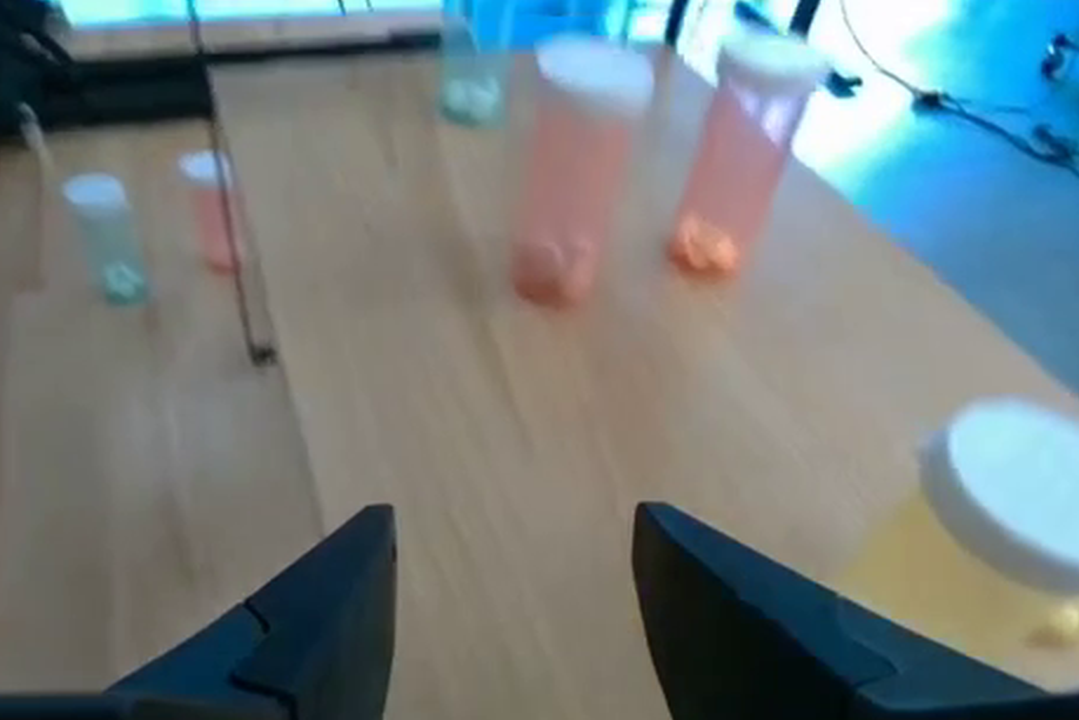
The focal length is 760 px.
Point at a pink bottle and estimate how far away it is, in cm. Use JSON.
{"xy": [593, 74], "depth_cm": 16.7}
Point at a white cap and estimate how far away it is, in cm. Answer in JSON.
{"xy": [1054, 509], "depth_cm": 9.3}
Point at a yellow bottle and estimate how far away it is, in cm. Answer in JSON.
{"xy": [1007, 563], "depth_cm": 9.3}
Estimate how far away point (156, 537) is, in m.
0.316
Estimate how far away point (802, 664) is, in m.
0.064
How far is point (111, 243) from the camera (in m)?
0.390
